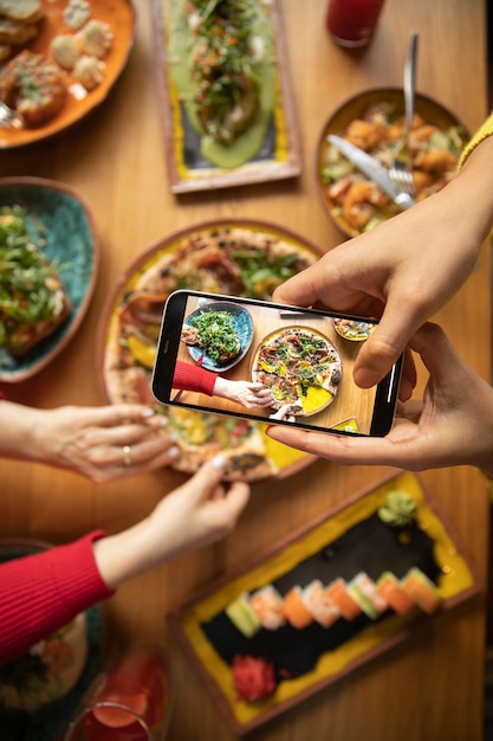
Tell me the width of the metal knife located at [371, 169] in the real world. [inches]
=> 0.8
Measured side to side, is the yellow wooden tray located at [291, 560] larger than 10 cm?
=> yes
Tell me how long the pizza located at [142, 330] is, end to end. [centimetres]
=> 28.2
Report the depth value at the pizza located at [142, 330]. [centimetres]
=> 89.3
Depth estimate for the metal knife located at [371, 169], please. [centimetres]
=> 89.2
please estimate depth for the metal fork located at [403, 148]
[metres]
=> 0.890
